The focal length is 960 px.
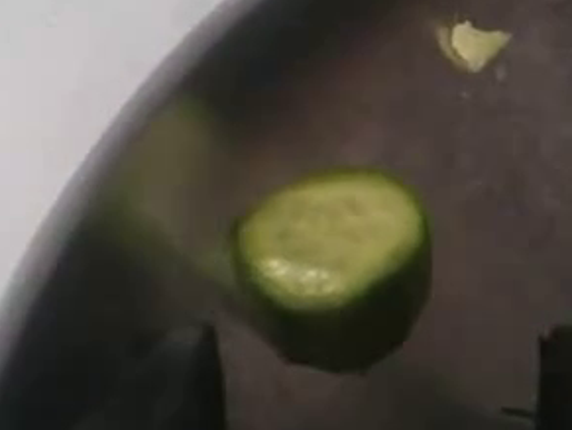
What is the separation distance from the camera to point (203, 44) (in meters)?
0.134

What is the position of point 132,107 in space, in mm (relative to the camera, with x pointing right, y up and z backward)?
(-20, 14, -130)

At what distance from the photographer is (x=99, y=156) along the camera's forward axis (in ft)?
0.418

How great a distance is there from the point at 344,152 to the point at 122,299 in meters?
0.037

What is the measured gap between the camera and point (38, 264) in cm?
12.3

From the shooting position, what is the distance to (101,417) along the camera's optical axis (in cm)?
9.6

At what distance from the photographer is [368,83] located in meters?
0.141

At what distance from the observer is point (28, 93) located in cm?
12.7

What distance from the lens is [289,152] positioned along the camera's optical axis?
13.6 centimetres

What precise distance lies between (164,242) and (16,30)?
3.4 cm

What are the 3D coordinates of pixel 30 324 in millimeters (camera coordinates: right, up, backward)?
(-30, -13, -121)

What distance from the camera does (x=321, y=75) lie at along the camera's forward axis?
13.9 cm

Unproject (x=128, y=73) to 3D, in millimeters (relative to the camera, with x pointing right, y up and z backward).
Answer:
(-21, 19, -131)

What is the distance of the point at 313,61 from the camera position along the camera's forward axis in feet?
0.456
